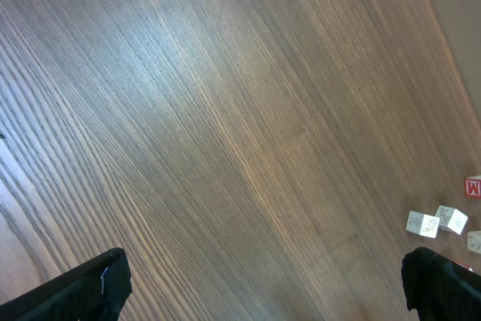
Input: How far to the left or right of where the gripper is pointing is the tree cube seen at (422,226)?
(A) 21.4 centimeters to the right
(B) 21.4 centimeters to the left
Output: (A)
Input: What's the approach-axis offset to the tree cube seen at (422,226) from the fingertips?
(A) 25.7 centimeters
(B) 94.5 centimeters
(C) 49.2 centimeters
Output: (A)
